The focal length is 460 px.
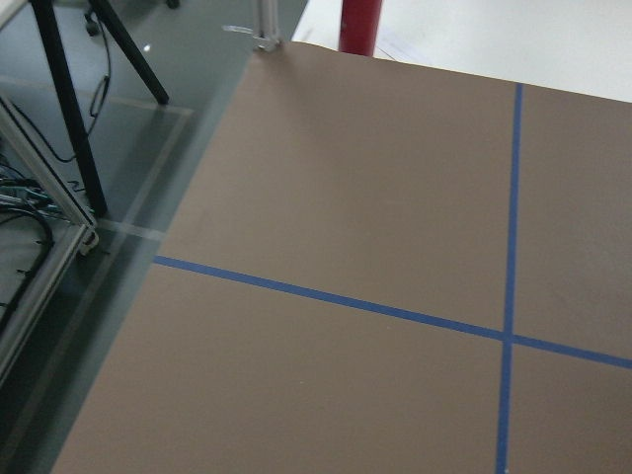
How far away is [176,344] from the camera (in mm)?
484

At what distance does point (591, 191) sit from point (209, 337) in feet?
1.662

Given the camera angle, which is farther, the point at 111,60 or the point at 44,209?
the point at 111,60

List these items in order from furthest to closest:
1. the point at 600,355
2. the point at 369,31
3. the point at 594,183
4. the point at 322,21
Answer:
the point at 322,21, the point at 369,31, the point at 594,183, the point at 600,355

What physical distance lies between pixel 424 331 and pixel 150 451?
0.298 m

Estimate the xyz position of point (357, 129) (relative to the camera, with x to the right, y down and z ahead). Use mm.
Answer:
(58, -152, 639)

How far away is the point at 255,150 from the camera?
618 millimetres

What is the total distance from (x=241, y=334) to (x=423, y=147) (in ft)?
1.136

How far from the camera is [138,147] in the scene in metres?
1.713

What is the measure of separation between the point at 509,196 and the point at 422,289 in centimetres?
18.1

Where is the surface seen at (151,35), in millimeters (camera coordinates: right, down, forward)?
(-739, -917, 2057)

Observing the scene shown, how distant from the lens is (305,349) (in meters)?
0.483

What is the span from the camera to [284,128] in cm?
63.8

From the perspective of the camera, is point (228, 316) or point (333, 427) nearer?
point (333, 427)

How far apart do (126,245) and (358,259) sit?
3.838ft

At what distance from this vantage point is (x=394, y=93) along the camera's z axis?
676mm

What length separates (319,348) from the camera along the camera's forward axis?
1.588ft

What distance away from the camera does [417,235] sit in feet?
1.819

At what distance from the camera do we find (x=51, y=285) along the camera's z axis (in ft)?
4.282

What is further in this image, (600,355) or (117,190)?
(117,190)

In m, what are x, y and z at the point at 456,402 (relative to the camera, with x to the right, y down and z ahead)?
(0.140, 0.163, 0.458)

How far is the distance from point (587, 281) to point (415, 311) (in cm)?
20.5

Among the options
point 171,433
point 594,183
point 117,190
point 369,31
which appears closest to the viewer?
point 171,433
